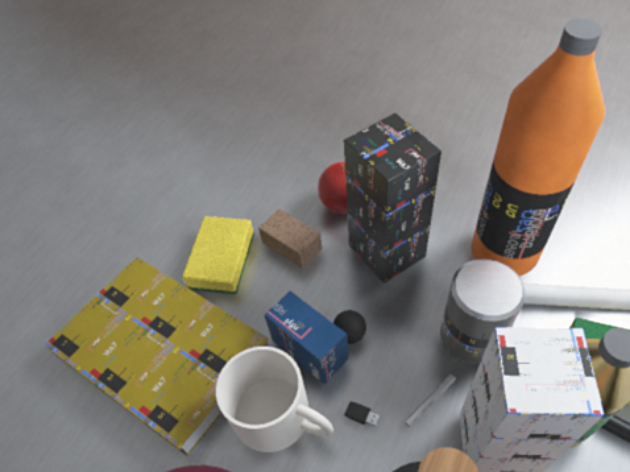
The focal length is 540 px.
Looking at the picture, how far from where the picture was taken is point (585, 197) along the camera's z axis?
2.415ft

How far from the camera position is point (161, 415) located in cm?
56.6

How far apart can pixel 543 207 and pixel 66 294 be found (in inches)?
23.30

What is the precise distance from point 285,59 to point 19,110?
1.517ft

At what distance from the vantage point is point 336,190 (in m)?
0.70

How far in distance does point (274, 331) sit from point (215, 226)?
188mm

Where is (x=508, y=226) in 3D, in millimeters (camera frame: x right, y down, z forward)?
(217, -11, 598)

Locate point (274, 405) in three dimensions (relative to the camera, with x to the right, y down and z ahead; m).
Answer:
(-0.044, 0.188, 0.588)

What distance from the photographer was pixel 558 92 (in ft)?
1.55

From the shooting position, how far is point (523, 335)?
40.4 cm

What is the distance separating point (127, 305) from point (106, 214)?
19.0 centimetres

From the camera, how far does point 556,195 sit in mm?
550

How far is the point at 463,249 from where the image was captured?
0.70 m

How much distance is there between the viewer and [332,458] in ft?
1.81

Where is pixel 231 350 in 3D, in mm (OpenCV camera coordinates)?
(-94, 129, 607)

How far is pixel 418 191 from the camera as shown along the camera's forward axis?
576mm
